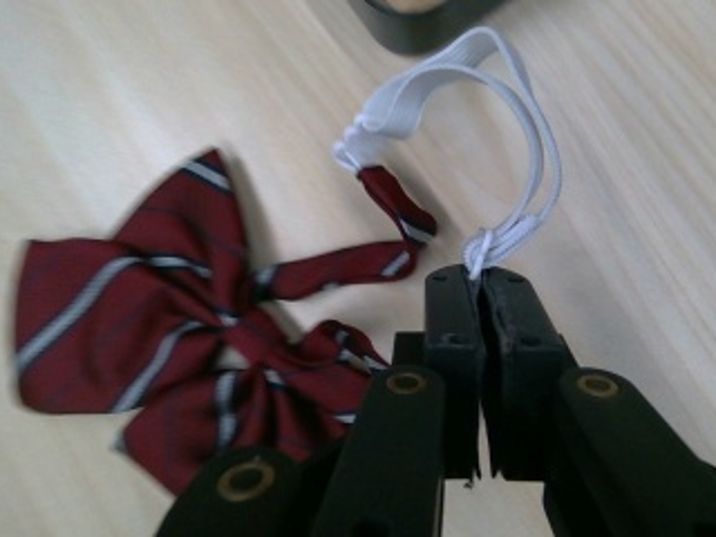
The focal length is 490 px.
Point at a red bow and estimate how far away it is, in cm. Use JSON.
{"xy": [137, 303], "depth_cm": 16.7}
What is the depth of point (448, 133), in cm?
17.9
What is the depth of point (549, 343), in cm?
7.5
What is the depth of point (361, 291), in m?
0.178
